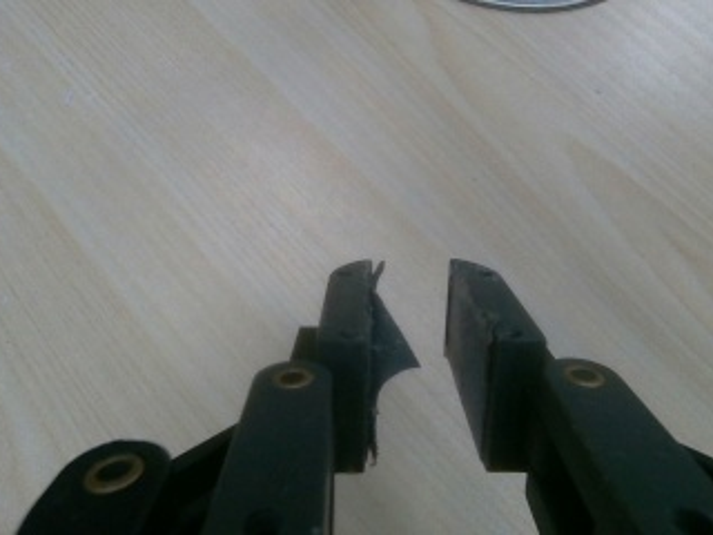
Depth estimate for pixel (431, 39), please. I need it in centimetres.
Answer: 17.6 cm
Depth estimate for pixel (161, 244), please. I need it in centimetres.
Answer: 14.8 cm
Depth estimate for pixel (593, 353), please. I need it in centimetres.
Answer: 14.7 cm
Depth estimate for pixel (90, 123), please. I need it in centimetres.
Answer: 15.7 cm
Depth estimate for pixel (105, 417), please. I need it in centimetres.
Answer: 13.3 cm
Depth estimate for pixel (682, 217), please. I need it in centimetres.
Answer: 16.4 cm
